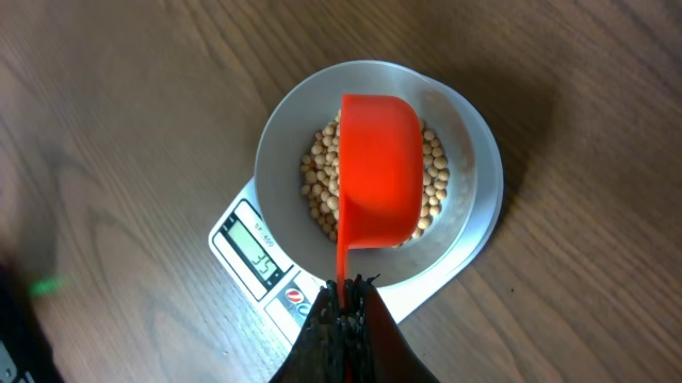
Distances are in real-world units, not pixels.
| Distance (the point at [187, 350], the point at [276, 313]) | 11.8 centimeters. |
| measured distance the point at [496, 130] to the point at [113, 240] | 37.0 centimeters. |
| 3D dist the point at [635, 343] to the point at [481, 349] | 8.9 centimeters. |
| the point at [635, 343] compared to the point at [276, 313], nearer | The point at [635, 343]. |
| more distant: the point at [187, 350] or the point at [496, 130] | The point at [187, 350]. |
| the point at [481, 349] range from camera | 23.7 centimeters. |
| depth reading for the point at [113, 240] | 35.3 centimeters. |
